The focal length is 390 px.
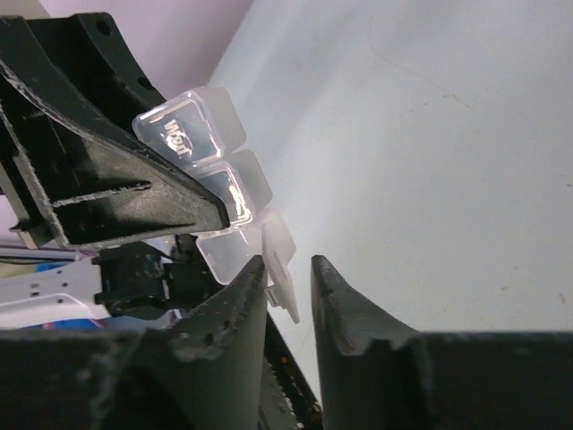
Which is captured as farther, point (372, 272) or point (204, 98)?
point (372, 272)

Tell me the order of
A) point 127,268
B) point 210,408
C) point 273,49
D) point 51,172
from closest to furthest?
point 210,408, point 51,172, point 127,268, point 273,49

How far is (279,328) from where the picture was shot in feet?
1.483

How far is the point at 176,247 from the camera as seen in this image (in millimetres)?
600

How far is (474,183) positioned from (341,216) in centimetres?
13.8

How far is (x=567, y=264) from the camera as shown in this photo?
27.0cm

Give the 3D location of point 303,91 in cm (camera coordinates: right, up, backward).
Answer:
(2.2, 15.2, -47.7)

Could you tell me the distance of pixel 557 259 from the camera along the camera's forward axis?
0.274m

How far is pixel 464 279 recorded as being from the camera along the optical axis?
317 millimetres

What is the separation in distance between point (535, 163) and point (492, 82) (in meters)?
0.080

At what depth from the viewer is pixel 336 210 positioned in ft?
1.369

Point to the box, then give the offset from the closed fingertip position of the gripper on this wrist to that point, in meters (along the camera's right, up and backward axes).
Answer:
(203, 143), offset (-0.034, 0.046, -0.004)

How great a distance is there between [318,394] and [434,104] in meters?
0.313

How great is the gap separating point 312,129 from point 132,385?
43.9cm

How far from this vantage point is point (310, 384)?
41.1 centimetres

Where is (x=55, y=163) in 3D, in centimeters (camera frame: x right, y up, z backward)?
(-10.4, 2.3, -17.4)

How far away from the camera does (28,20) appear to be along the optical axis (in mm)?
169

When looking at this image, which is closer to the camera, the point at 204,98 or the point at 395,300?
the point at 204,98
